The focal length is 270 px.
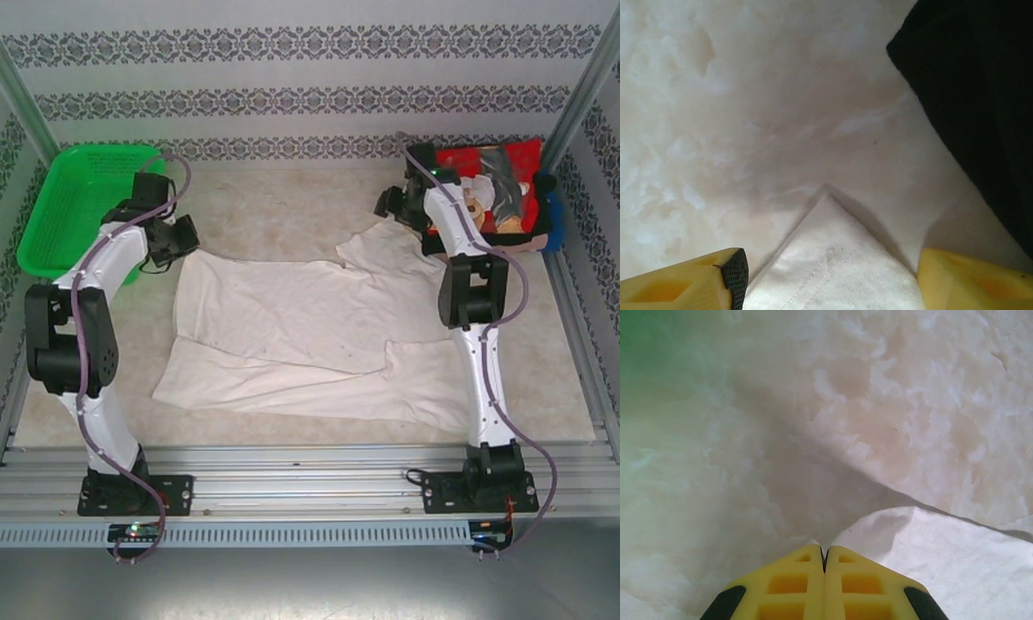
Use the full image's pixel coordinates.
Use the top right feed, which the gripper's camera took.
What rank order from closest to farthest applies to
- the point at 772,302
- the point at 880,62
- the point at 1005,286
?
the point at 1005,286 < the point at 880,62 < the point at 772,302

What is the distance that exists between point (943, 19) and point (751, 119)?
7.6 cm

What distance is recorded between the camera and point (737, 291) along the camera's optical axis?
0.280 ft

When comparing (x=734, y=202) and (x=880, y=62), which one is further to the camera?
(x=734, y=202)

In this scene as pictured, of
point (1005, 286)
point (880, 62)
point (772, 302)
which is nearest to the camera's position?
point (1005, 286)

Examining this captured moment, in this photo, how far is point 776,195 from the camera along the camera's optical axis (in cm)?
10.8

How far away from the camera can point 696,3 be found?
4.45 inches

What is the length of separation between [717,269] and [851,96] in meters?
0.068

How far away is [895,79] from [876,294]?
76mm

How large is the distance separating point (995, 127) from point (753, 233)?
0.094 metres

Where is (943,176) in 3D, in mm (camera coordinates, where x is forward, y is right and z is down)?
(87, 38, 7)

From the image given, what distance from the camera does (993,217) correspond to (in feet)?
0.273

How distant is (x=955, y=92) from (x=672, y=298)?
0.297 feet

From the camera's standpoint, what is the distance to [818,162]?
0.101 m

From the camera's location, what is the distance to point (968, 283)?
2.57 inches

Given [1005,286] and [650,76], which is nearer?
[1005,286]

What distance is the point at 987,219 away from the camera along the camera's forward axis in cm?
8.4

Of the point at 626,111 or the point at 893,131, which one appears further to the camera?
the point at 626,111

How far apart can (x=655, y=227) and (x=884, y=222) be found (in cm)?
10.9

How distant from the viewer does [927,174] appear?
0.089 metres

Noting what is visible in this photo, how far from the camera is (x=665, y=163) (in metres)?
0.125

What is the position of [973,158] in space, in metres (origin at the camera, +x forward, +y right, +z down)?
(0.068, 0.037, 0.001)

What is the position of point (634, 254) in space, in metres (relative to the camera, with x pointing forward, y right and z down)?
(0.137, -0.097, 0.050)
